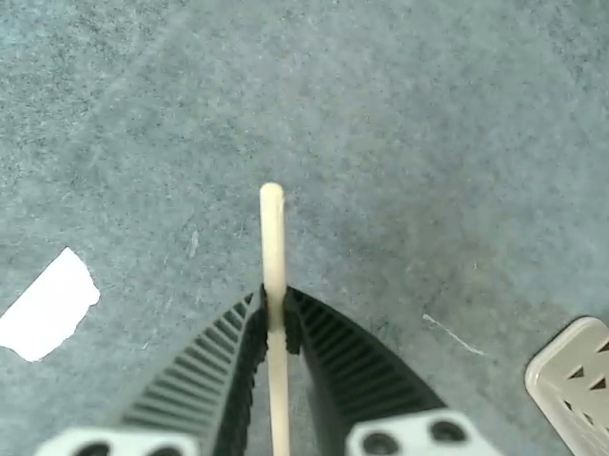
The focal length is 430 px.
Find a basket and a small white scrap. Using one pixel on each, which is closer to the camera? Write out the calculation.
Basket: at (576, 375), depth: about 27.4 cm
Small white scrap: at (49, 303), depth: about 23.7 cm
Compare the depths: 23.7 < 27.4
Answer: small white scrap
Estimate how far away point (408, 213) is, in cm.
27.6
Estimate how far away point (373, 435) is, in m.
0.07
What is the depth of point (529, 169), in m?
0.29
